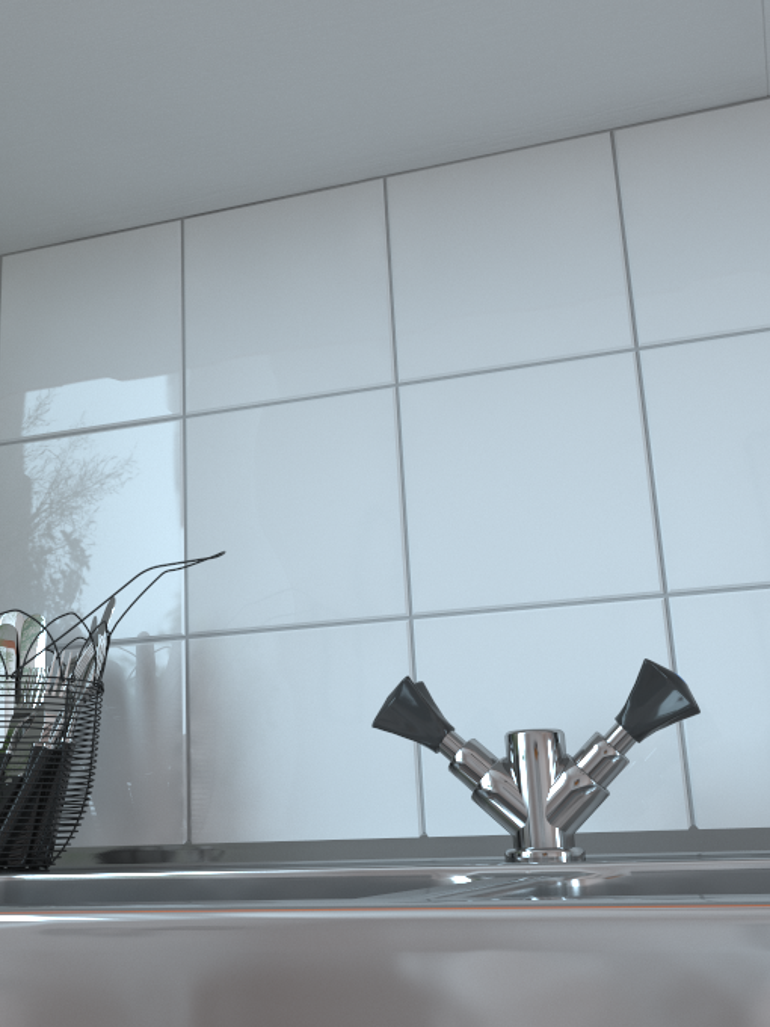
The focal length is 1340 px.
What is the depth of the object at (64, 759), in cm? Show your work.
Opposite edges: (76, 638), (51, 865)
True size ≈ 16.7 cm
Apparent size = √((76 - 51)² + (865 - 638)²) = 228 px
Distance = focal length × true size / apparent size = 1340 × 16.7 / 228 = 98.1 cm
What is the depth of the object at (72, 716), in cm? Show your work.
Opposite edges: (69, 613), (38, 869)
True size ≈ 19.4 cm
Apparent size = √((69 - 38)² + (869 - 613)²) = 258 px
Distance = focal length × true size / apparent size = 1340 × 19.4 / 258 = 100.8 cm
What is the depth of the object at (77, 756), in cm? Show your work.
Opposite edges: (85, 625), (69, 842)
True size ≈ 16.6 cm
Apparent size = √((85 - 69)² + (842 - 625)²) = 218 px
Distance = focal length × true size / apparent size = 1340 × 16.6 / 218 = 102.0 cm
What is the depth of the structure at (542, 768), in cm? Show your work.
Opposite edges: (379, 712), (700, 712)
True size ≈ 20.1 cm
Apparent size = 700 - 379 = 321 px
Distance = focal length × true size / apparent size = 1340 × 20.1 / 321 = 83.9 cm
